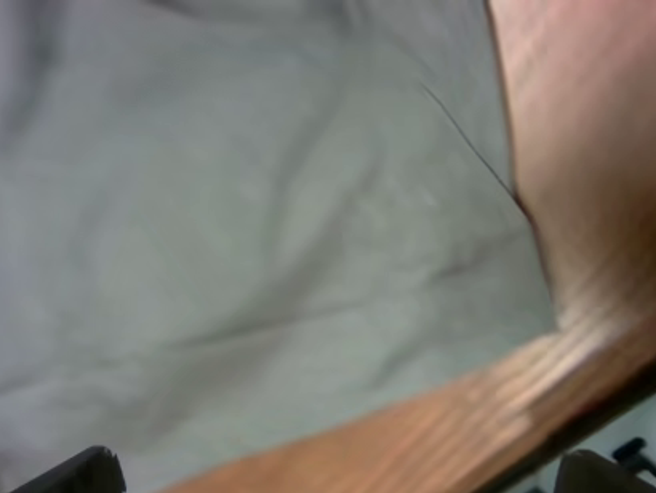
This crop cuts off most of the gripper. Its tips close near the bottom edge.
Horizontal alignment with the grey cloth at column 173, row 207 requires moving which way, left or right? left
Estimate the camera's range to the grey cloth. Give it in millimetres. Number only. 304
